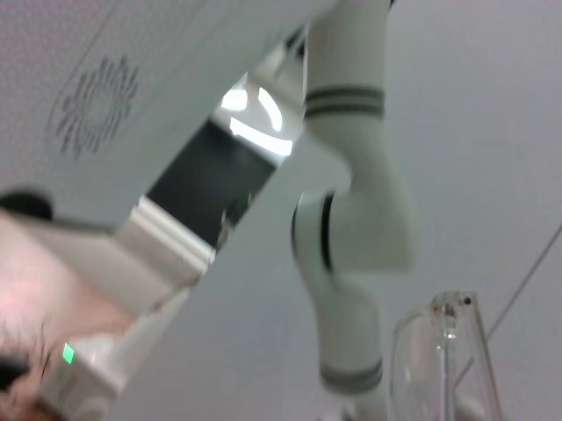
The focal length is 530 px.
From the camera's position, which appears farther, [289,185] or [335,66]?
[289,185]

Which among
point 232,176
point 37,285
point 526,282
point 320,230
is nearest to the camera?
point 320,230

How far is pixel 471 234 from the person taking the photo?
715mm

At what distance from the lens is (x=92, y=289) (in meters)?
2.440

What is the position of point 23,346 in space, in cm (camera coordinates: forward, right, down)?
(168.3, -82.6, 42.0)

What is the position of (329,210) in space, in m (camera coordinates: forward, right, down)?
(0.391, 0.032, -0.001)

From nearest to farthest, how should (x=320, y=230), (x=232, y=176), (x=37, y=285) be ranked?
(x=320, y=230) < (x=37, y=285) < (x=232, y=176)

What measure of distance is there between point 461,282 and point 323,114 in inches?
15.72

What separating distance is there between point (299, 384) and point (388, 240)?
15.99 inches

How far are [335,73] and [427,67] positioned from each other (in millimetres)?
404

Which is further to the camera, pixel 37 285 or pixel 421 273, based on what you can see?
pixel 37 285

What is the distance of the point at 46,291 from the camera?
6.993ft

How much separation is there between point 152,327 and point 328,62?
48.80 inches

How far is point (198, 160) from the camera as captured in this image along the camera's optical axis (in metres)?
3.143

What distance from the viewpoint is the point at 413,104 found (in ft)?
2.479

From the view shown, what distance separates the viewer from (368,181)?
0.388 meters

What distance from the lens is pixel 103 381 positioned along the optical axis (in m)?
1.387

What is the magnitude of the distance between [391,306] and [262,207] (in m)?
0.226

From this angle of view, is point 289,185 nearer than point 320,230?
No

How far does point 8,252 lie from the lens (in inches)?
86.39

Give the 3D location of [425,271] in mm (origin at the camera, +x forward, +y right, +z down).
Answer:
(716, 186, 80)

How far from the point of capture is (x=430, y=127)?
0.746m

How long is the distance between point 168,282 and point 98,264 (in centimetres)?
36.4
